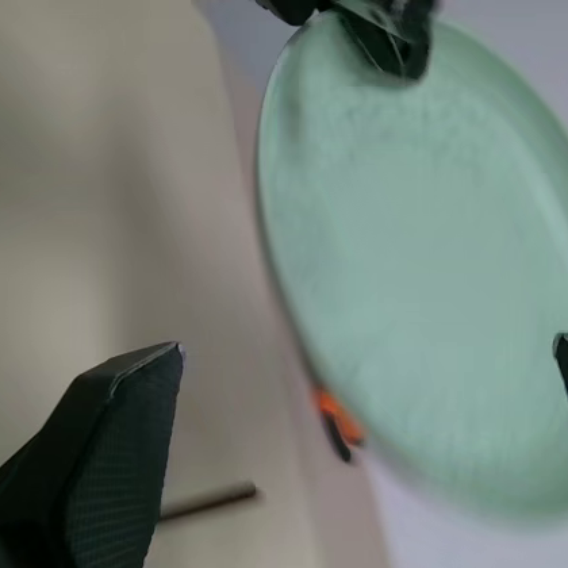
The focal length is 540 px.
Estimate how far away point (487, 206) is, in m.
0.23
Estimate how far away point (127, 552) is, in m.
0.07
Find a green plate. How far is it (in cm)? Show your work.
Position in the image: (442, 237)
Edges: (377, 73), (542, 514)
Apparent span = √((542 − 377)² + (514 − 73)²) = 471 px
Physical span ≈ 17.5 cm
Distance from the camera = focal length × physical span / apparent span = 540 × 17.5 / 471 = 20.1 cm
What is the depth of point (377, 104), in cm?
21.4
